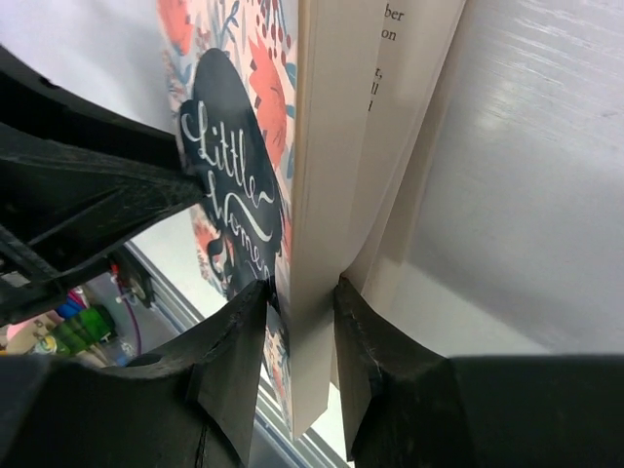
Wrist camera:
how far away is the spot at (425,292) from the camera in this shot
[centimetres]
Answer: 14.9
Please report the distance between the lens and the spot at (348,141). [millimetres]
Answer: 101
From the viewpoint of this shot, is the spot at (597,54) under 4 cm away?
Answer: nope
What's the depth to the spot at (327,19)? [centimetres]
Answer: 7.9
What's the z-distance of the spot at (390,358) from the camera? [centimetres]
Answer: 7.3
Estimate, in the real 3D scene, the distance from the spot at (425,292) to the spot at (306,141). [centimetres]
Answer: 8.4
